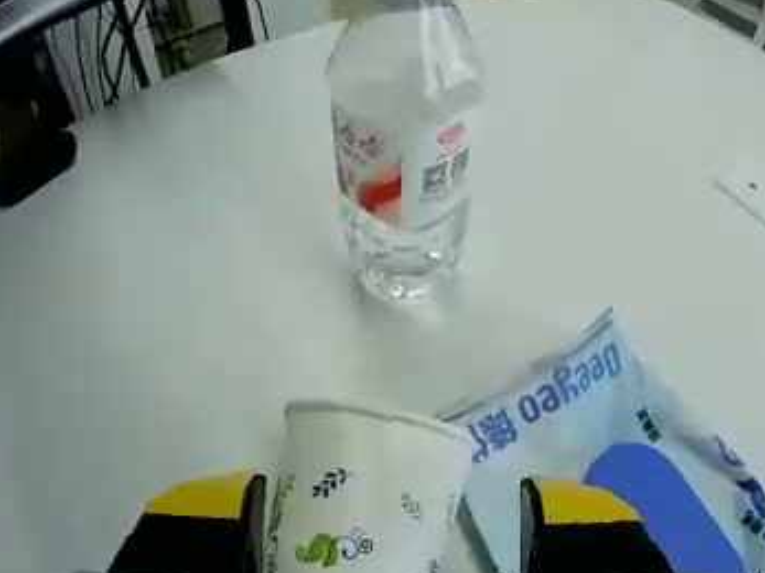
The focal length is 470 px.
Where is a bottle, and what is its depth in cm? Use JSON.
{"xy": [402, 69], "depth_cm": 14.7}
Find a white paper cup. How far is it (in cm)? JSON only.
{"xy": [369, 490], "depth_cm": 12.3}
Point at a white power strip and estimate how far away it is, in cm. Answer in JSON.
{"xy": [750, 192], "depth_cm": 30.3}
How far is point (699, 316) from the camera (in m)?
0.229
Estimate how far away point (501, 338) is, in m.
0.227
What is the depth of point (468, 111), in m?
0.163
